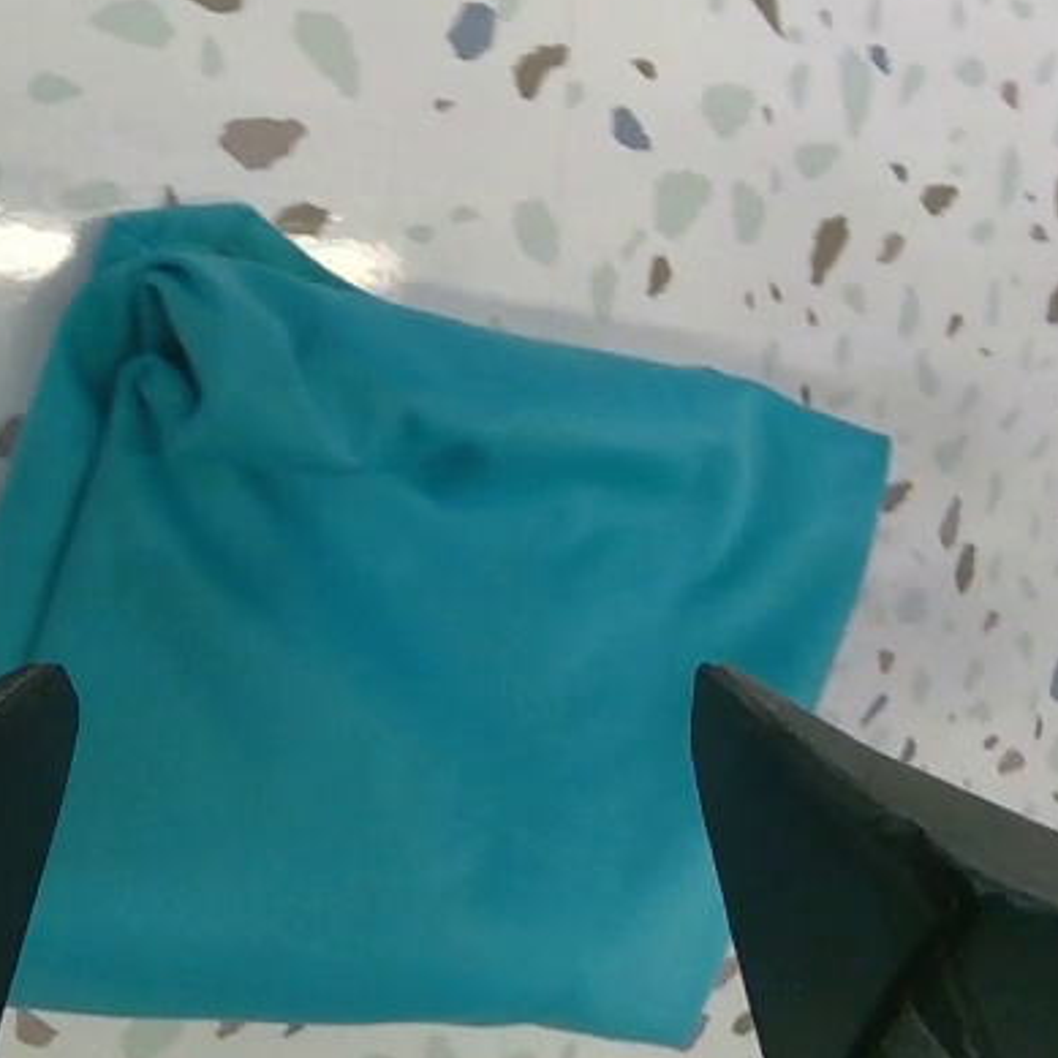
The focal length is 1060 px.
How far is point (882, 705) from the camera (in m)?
0.411
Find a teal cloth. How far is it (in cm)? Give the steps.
Location: (379, 575)
Endpoints: (256, 1018), (493, 332)
Apparent size = √((493 - 256)² + (1018 - 332)²) = 726 px
Physical size ≈ 17.3 cm
Depth = focal length × physical size / apparent size = 1060 × 17.3 / 726 = 25.3 cm
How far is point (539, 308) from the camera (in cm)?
29.6
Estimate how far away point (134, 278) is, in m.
0.210
